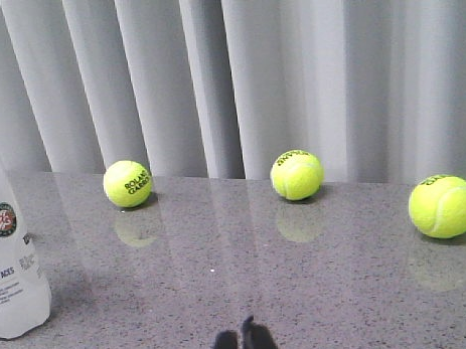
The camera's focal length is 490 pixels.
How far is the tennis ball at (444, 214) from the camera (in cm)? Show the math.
Physical span ≈ 6.3 cm
Endpoints: (444, 175), (444, 237)
Span in the image = 237 - 175 = 62 px
Depth = focal length · physical span / span in the image = 490 · 6.3 / 62 = 49.8 cm
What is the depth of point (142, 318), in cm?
47.3
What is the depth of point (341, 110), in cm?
67.4
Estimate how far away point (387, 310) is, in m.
0.432
